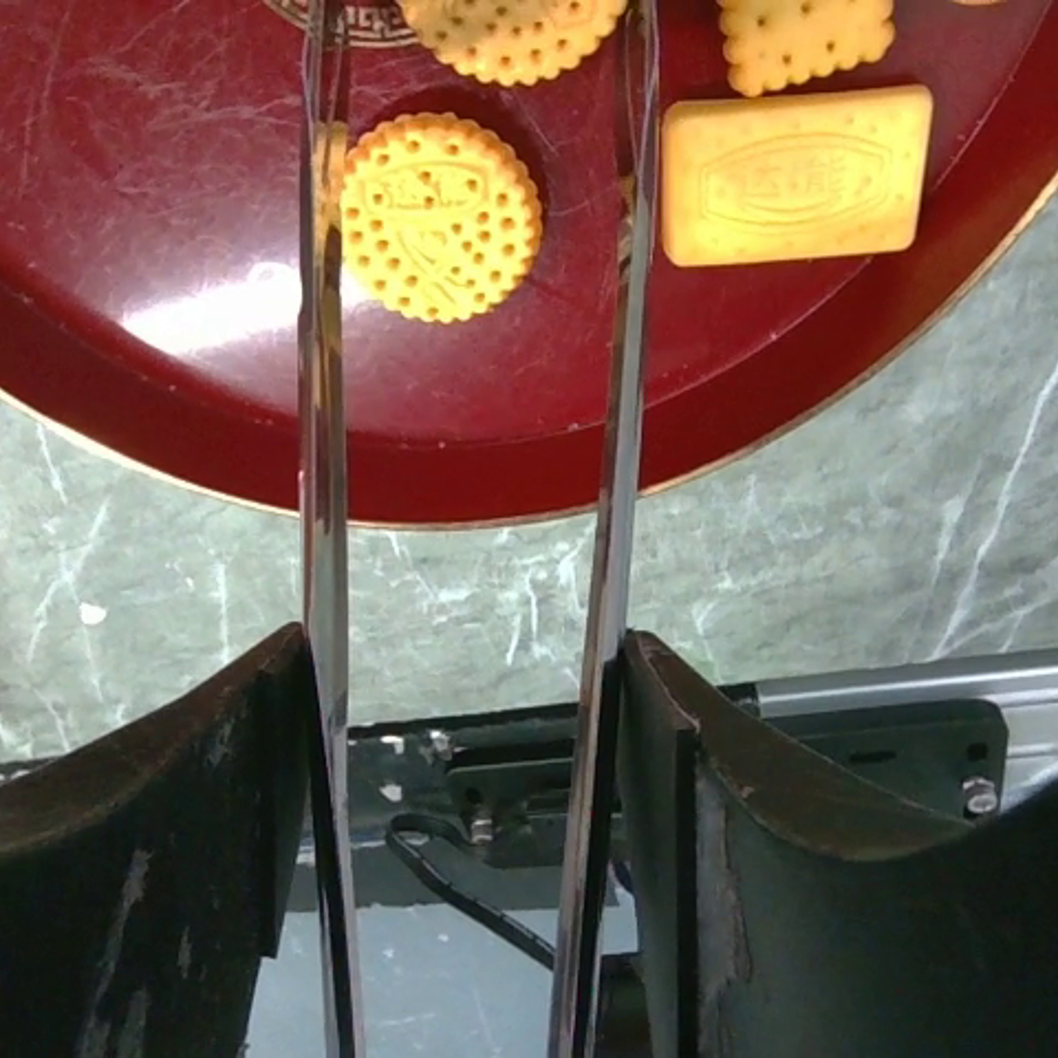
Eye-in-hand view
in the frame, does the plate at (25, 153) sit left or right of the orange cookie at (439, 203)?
left
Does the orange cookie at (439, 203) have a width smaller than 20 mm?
No.
